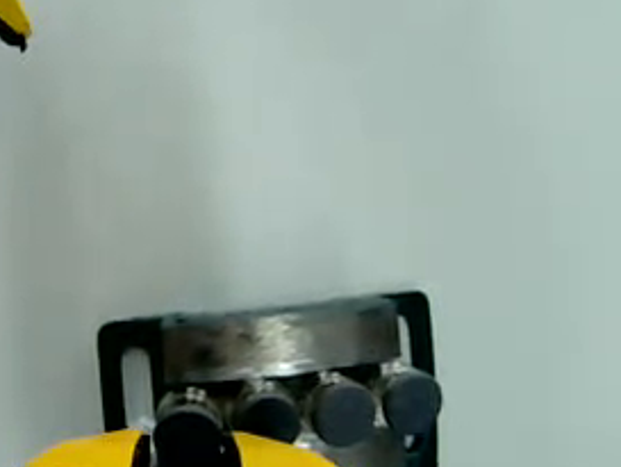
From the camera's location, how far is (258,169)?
0.669 ft

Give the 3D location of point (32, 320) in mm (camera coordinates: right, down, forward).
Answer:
(-112, 38, 174)

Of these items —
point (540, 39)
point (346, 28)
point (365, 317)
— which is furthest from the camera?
point (540, 39)

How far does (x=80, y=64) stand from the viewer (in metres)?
0.20

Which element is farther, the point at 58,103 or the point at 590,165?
the point at 590,165

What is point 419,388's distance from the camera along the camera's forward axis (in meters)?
0.14

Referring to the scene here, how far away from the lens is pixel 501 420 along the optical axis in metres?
0.21

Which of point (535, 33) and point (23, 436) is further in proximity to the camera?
point (535, 33)

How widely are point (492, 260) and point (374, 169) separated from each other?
0.235ft

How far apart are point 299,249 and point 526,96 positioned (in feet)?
0.51

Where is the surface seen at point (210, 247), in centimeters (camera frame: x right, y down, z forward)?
(-4.1, 0.6, 19.4)

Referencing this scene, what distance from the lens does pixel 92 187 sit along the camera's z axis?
7.40 inches

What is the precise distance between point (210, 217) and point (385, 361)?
0.303 feet

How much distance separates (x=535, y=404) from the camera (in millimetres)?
214

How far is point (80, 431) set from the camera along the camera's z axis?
6.71 inches

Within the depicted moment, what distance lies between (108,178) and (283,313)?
97mm

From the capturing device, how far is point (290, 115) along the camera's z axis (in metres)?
0.21

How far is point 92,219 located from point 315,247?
0.309 ft

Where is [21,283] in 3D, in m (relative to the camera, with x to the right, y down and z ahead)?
(-0.119, 0.023, 0.175)

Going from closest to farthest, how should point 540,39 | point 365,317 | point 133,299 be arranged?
point 365,317 → point 133,299 → point 540,39

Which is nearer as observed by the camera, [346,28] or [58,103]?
[58,103]

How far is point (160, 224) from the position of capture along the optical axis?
7.54 inches

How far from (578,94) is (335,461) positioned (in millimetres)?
241
